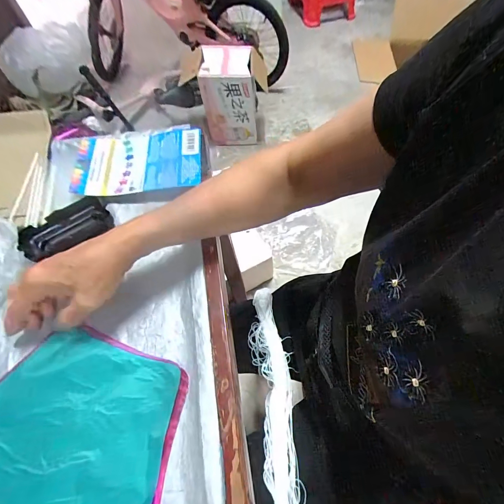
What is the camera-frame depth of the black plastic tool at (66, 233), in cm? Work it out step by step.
Edges: (19, 251), (107, 209)
Real size across the view ≈ 13.2 cm
Size in pixels = √((107 - 19)² + (251 - 209)²) = 98 px
Focal length ≈ 290 px
Depth = focal length × real size / size in pixels = 290 × 13.2 / 98 = 39.1 cm
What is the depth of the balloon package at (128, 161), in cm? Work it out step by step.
Edges: (70, 178), (204, 161)
Real size across the view ≈ 20.6 cm
Size in pixels = √((204 - 70)² + (178 - 161)²) = 135 px
Depth = focal length × real size / size in pixels = 290 × 20.6 / 135 = 44.3 cm
